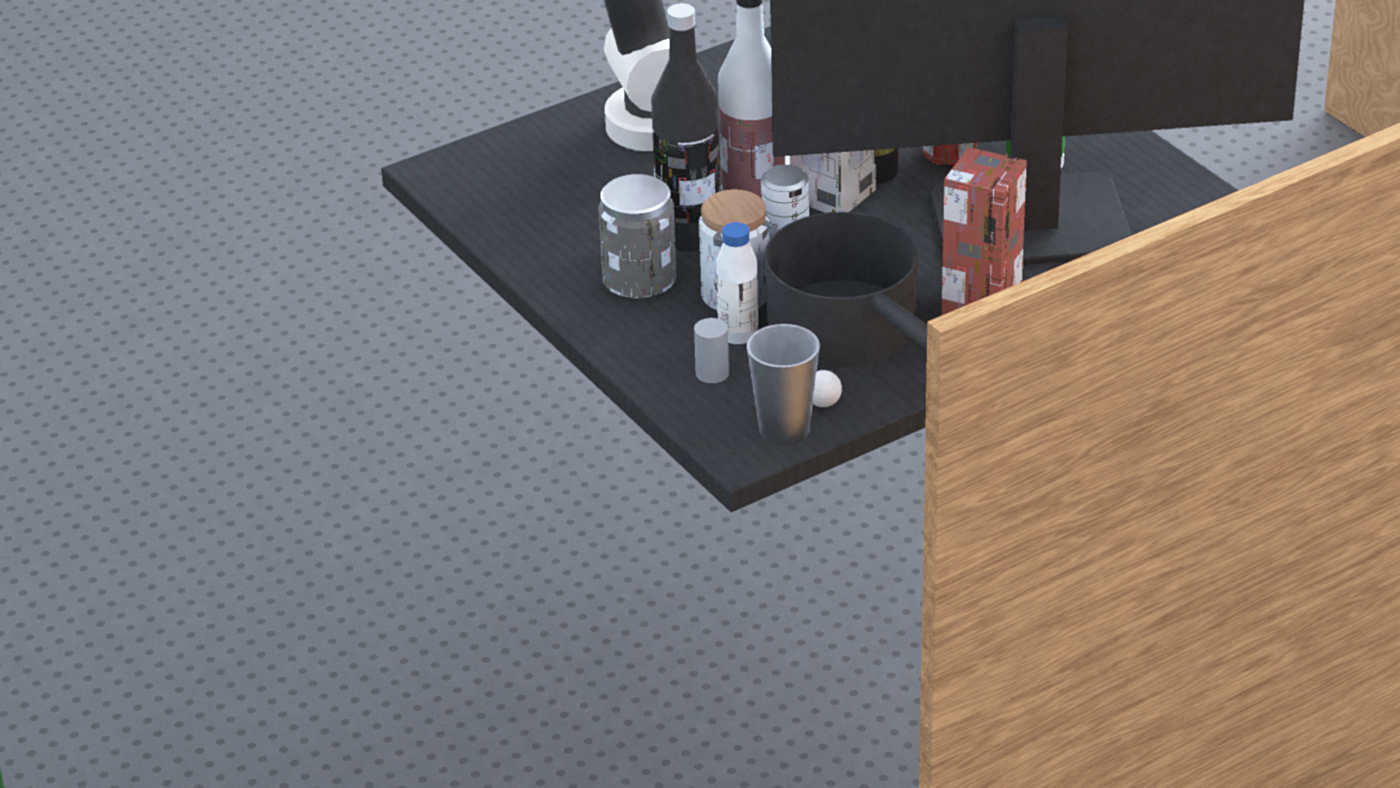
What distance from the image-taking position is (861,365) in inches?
141.14

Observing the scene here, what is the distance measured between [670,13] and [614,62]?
0.313 m

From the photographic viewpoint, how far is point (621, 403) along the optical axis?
357.4cm

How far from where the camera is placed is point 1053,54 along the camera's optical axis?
3627mm

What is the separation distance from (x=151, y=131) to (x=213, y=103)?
0.123m

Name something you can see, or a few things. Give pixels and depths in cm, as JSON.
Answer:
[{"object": "cylinder", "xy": [711, 350], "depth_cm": 354.1}, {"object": "box", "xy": [982, 227], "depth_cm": 351.9}]

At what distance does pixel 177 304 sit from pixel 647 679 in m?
1.128

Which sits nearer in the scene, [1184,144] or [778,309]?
[778,309]

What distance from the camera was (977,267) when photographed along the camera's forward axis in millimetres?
3554

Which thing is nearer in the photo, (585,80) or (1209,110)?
(1209,110)

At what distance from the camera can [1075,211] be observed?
3.798 m

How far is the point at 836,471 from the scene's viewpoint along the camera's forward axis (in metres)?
4.548

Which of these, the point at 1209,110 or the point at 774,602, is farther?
the point at 774,602

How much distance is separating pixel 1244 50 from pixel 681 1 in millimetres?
2044

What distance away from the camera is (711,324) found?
355.0 cm

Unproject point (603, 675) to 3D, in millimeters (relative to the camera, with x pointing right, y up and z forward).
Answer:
(-126, -367, 4223)

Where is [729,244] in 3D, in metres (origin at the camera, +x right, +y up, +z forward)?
(0.032, 0.164, 3.554)

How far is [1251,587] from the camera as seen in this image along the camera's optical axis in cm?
337.5
